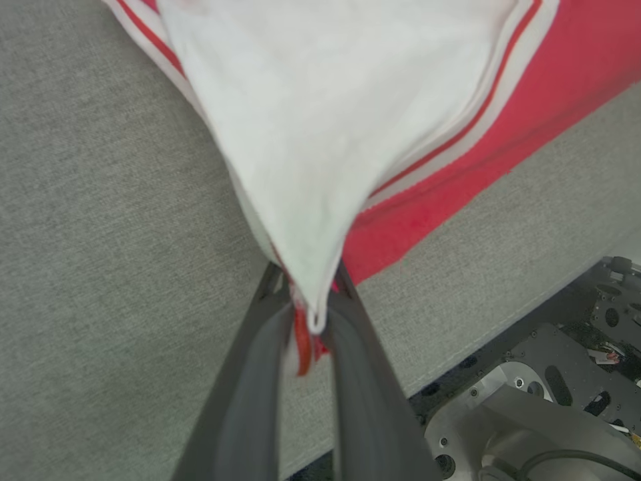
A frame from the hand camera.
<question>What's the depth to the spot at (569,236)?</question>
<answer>about 19.0 cm</answer>
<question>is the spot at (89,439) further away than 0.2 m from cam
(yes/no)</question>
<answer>no</answer>
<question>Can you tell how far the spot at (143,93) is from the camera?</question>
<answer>about 12.1 cm</answer>
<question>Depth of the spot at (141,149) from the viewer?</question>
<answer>about 12.1 cm</answer>
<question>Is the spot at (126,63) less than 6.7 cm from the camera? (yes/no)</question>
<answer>no</answer>
